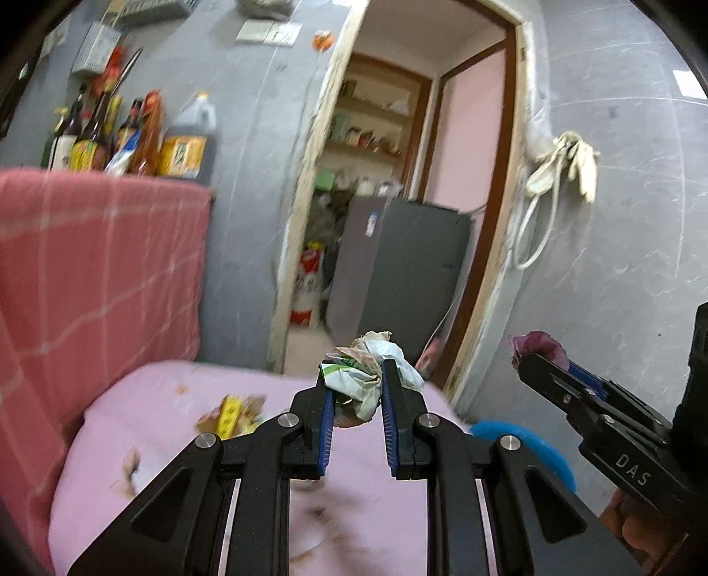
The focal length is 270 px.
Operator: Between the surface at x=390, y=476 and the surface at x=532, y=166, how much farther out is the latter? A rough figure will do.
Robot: The surface at x=532, y=166 is 21 inches farther back.
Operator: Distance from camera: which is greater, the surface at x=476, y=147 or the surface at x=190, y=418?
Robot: The surface at x=476, y=147 is the more distant one.
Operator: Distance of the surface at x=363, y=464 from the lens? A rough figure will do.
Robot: 9 inches.
